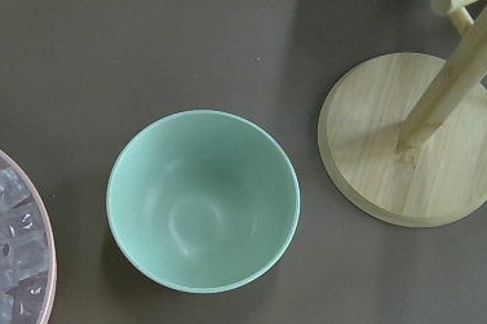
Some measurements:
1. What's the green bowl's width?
13.3 cm
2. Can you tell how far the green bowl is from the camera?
46.0 cm
